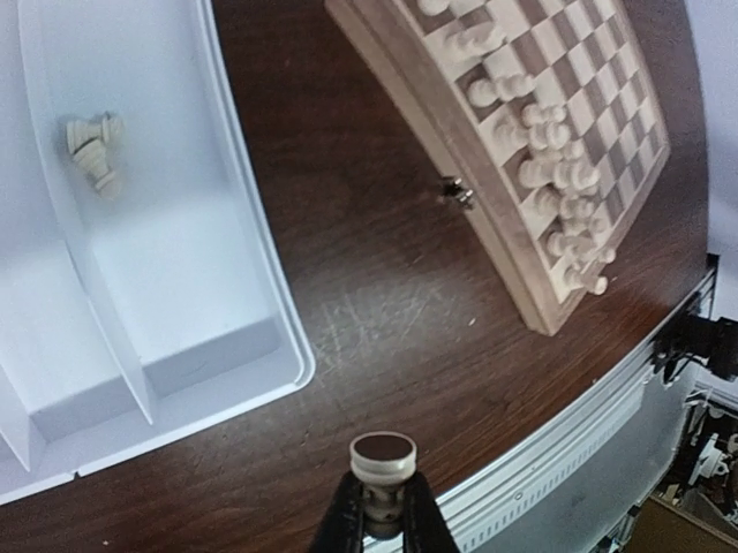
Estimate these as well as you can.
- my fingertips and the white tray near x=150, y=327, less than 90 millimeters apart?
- no
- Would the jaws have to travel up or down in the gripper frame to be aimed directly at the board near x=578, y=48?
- up
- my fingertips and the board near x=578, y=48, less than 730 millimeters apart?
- yes
